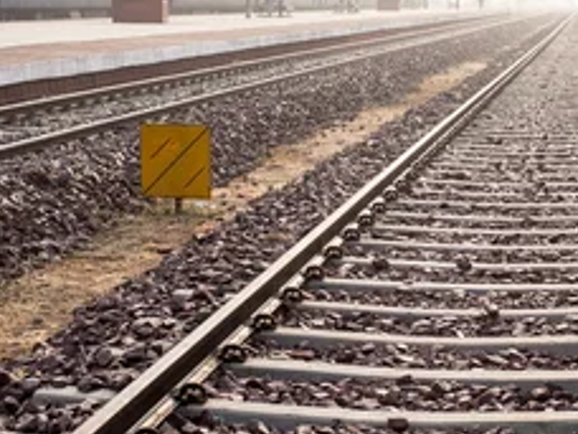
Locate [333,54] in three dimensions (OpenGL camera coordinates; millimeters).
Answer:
(1060, 3842, -31995)

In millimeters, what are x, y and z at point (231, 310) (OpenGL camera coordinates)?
(-255, -427, -6186)

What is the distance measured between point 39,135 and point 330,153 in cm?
305

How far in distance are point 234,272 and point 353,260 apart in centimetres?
72

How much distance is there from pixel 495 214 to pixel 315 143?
635 cm

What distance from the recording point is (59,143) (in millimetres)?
13234

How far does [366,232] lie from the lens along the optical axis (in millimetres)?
8796

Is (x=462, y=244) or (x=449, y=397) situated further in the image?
(x=462, y=244)

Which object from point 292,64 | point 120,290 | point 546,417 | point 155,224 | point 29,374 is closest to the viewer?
point 546,417

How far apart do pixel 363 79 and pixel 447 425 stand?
19.4 m

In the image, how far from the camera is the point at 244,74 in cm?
2386

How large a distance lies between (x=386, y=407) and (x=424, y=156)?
7709 mm

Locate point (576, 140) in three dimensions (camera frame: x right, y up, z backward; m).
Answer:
(3.16, 0.84, -14.53)

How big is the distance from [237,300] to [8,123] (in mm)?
9364

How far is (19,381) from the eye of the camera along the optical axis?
18.8 feet

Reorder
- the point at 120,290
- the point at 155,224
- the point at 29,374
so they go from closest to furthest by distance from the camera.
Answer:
1. the point at 29,374
2. the point at 120,290
3. the point at 155,224

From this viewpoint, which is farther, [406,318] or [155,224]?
[155,224]

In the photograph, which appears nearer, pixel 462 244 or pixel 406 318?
pixel 406 318

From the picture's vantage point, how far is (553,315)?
6434mm

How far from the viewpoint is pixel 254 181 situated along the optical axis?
12.8m

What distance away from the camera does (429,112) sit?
18.2 metres

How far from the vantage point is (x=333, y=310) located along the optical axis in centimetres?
666

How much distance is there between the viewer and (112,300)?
23.8ft
